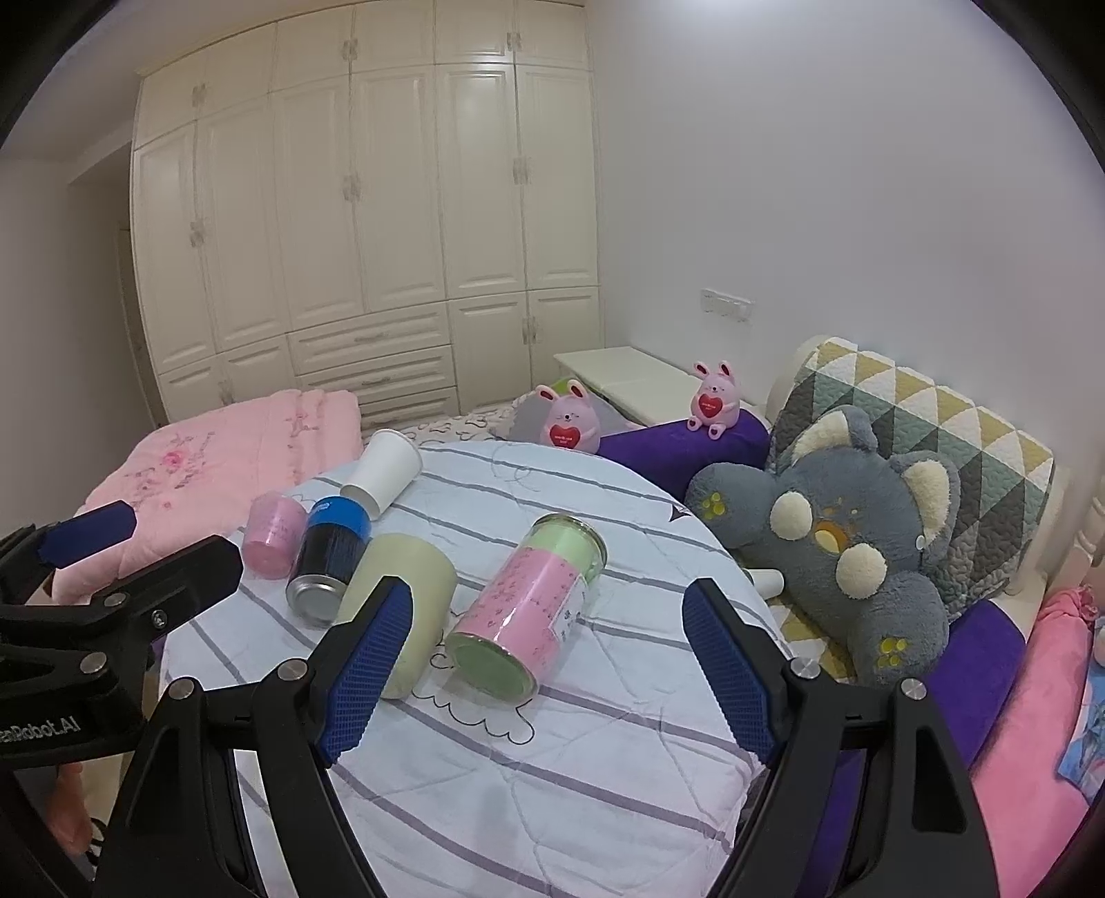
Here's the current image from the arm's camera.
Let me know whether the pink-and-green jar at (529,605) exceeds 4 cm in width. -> yes
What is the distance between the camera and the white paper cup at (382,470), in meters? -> 0.430 m
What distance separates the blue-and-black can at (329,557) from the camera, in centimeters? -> 30.4 cm
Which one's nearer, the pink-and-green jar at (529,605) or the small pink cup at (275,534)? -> the pink-and-green jar
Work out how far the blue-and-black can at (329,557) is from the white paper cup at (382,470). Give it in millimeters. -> 144 mm
